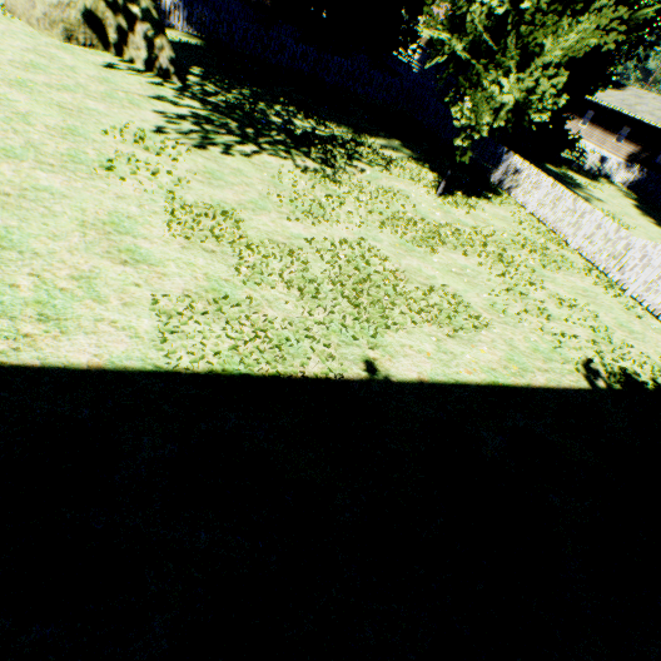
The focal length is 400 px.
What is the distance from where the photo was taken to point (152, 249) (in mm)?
5826

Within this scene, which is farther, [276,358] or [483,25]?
[483,25]

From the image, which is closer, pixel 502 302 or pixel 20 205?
pixel 20 205

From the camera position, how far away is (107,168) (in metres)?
7.02

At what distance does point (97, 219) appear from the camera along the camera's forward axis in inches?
233

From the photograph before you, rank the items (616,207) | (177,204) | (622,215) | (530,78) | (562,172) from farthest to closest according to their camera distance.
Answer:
(562,172) → (616,207) → (622,215) → (530,78) → (177,204)

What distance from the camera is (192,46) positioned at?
17.4 meters

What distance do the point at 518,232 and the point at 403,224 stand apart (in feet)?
15.8

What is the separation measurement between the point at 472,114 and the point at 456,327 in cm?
664

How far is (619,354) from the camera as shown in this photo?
8.14 m

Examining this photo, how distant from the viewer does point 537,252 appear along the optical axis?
11.7 m

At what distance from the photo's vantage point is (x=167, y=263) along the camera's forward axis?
5705 mm

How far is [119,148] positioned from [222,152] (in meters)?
2.52

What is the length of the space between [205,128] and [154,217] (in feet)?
17.6

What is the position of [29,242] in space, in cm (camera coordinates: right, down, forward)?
(-380, -112, 511)

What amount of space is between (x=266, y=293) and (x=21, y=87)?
25.2 ft

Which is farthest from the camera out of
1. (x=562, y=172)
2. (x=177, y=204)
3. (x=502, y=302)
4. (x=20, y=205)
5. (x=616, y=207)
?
(x=562, y=172)

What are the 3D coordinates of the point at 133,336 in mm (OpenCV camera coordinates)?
(-2216, 62, 4530)

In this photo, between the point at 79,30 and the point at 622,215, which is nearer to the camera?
the point at 79,30

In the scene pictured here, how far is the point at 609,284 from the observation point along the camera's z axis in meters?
11.4

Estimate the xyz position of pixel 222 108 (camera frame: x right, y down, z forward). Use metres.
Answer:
(-3.31, -6.81, 12.35)

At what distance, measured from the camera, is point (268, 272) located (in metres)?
6.37

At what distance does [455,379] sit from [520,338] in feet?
7.85
